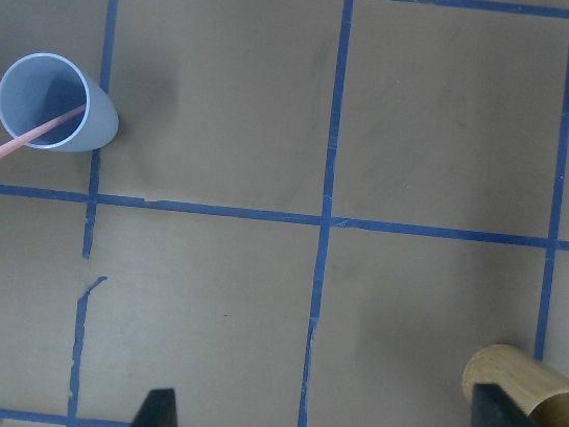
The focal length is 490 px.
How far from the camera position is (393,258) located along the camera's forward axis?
1.663ft

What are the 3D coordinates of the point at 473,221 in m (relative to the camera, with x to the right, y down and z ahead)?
(0.197, 0.009, 0.505)

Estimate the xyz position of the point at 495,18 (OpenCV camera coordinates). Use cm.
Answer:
(21.7, -20.1, 50.1)

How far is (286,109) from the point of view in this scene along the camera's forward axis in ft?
1.66

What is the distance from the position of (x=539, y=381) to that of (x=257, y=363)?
26.7 cm

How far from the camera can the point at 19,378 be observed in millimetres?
513

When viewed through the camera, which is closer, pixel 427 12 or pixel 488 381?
pixel 488 381

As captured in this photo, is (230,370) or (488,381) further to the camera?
(230,370)

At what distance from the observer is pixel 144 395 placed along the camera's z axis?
1.680ft

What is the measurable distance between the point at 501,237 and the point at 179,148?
13.73 inches

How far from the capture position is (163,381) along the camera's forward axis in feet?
1.68

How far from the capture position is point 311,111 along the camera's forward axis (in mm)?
505

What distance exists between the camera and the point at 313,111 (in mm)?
505

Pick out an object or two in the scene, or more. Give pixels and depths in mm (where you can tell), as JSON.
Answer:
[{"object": "pink chopstick", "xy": [12, 146], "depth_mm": 380}, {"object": "bamboo cup", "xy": [539, 404]}]

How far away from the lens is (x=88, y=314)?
1.677ft

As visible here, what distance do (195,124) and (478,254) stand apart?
32.4cm

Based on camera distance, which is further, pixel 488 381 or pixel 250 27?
pixel 250 27

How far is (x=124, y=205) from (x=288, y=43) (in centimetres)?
23.9
